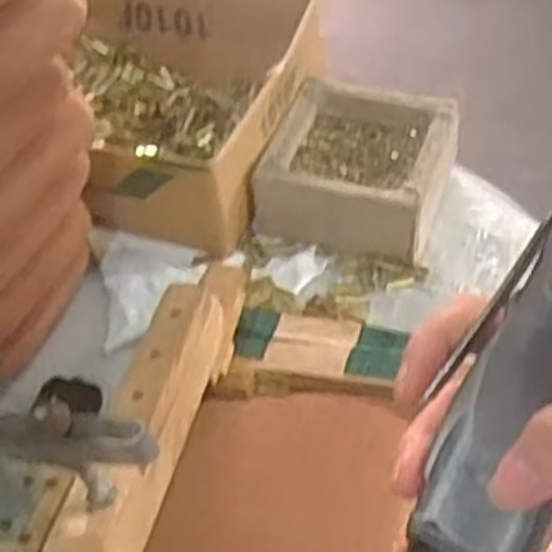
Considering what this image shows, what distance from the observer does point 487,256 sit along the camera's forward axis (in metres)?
0.919

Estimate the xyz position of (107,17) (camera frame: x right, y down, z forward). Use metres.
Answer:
(-0.191, -0.295, 1.158)

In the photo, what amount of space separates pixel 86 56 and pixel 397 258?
0.475 m

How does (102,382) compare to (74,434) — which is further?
(102,382)

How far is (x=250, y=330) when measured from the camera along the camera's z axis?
0.802m

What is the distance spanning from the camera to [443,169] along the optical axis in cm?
93.0

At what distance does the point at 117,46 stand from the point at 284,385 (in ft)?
1.872

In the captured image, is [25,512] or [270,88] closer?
[25,512]

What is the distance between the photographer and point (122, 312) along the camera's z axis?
88.7 centimetres

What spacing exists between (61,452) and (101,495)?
55 millimetres

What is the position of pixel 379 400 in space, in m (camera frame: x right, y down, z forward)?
(0.079, 0.094, 0.719)

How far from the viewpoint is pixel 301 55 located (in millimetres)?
1002

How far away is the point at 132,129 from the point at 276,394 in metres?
0.435

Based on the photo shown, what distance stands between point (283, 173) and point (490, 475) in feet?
2.064

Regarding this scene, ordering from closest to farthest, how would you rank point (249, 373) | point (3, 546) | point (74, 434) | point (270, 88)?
1. point (74, 434)
2. point (3, 546)
3. point (249, 373)
4. point (270, 88)

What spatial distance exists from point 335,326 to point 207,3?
475mm

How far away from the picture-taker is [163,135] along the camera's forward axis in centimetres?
107.1

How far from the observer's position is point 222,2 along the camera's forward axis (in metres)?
1.096

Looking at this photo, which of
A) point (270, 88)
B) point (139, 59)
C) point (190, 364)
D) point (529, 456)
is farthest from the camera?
point (139, 59)

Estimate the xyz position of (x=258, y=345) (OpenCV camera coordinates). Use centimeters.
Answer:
(-1.4, 5.7, 79.1)

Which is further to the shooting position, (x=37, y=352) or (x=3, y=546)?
(x=37, y=352)

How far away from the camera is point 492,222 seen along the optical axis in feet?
3.129

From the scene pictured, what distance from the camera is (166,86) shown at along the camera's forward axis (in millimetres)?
1153
